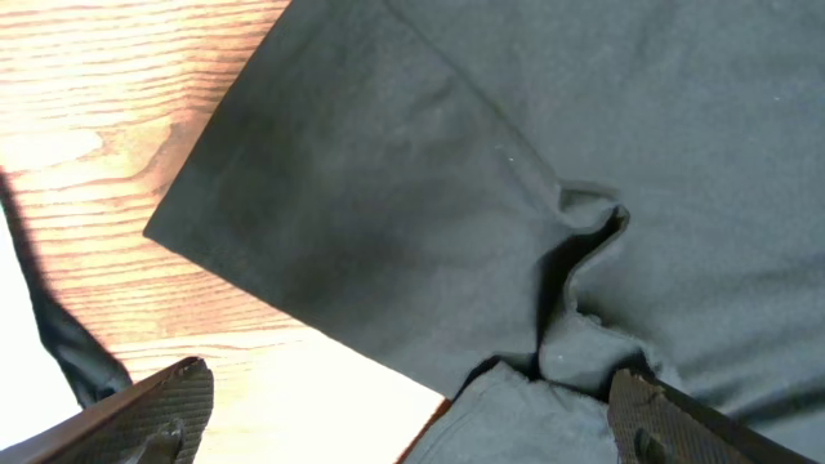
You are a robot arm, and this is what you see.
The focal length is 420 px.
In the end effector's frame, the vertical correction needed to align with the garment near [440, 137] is 2.2cm up.
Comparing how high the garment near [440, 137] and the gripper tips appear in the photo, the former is higher.
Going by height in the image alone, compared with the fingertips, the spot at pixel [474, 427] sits lower.
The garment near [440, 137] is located 14.7cm from the end effector's fingertips.
